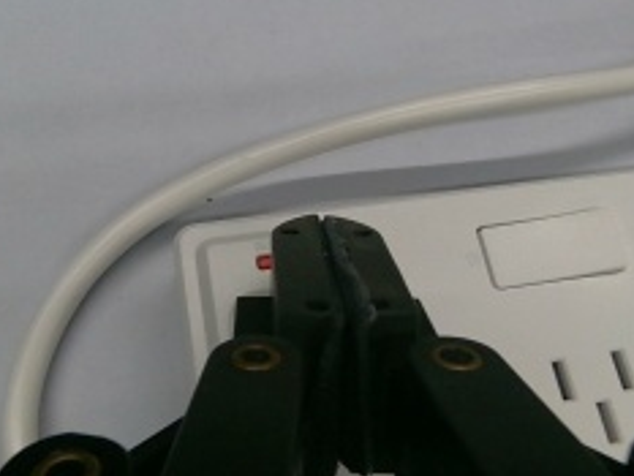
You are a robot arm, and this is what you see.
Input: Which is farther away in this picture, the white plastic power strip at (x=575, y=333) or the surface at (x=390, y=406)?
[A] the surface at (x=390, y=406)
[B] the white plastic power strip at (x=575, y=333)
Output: [B]
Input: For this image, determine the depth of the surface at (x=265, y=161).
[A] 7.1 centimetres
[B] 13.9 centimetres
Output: [B]
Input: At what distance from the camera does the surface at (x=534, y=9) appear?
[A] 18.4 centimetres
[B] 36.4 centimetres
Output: [A]
